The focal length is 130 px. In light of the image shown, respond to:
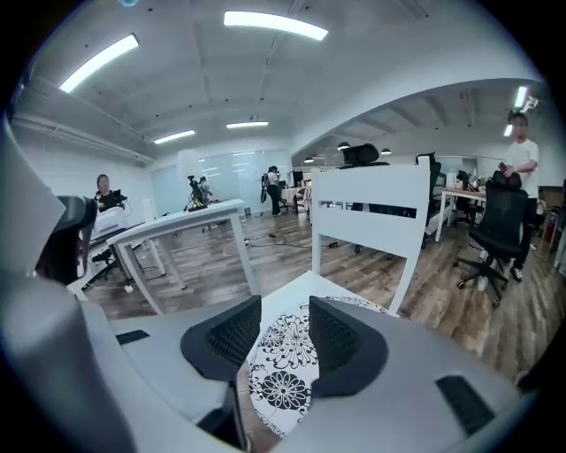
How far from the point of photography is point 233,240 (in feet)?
7.858

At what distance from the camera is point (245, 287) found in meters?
1.126

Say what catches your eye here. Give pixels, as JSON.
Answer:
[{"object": "cushion", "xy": [283, 363]}]

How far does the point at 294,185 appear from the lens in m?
3.543

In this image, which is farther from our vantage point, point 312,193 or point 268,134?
point 268,134

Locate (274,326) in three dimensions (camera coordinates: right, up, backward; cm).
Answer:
(-2.8, -28.0, -33.5)

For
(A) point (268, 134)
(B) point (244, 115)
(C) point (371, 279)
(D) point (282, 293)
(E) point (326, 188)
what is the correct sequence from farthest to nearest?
(A) point (268, 134) → (B) point (244, 115) → (C) point (371, 279) → (D) point (282, 293) → (E) point (326, 188)

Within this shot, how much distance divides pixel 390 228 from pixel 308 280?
1.196ft

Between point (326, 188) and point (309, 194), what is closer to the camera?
point (326, 188)

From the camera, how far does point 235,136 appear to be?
4035 millimetres

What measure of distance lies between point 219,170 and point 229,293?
4442 millimetres

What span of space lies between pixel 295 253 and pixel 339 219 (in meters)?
1.267

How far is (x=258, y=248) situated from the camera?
1904 millimetres

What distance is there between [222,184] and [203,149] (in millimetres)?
1442

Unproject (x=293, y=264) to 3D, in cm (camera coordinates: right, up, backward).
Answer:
(9.5, -38.5, -140.2)

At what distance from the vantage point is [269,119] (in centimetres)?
418.7

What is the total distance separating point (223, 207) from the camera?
0.661 m

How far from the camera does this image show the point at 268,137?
14.561 ft
